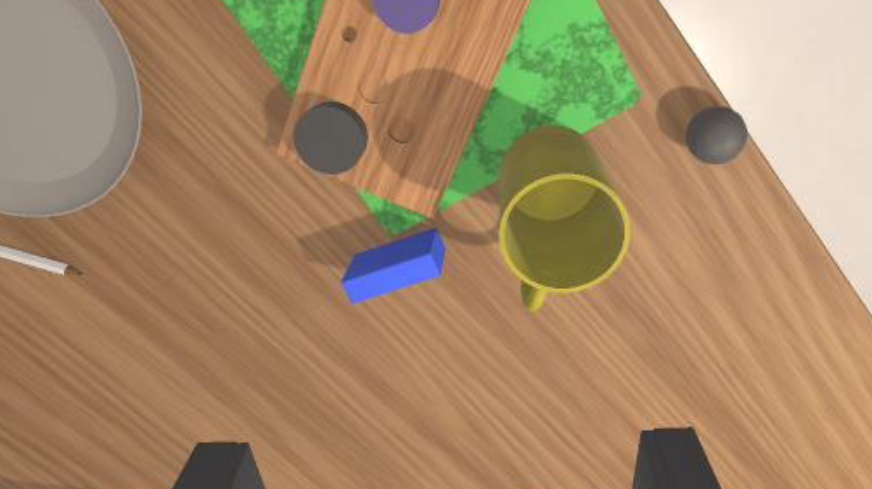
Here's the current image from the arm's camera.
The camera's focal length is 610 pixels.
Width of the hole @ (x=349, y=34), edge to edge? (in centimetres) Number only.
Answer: 1.0
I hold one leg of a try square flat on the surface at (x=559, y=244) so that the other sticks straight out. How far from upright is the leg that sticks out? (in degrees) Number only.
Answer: 90
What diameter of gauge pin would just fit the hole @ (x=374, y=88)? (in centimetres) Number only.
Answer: 2.1
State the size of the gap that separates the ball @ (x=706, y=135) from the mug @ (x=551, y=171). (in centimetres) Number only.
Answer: 5.8
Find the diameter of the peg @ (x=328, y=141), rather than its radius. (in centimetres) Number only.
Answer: 4.8
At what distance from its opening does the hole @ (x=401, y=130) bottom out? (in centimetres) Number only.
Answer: 0.5
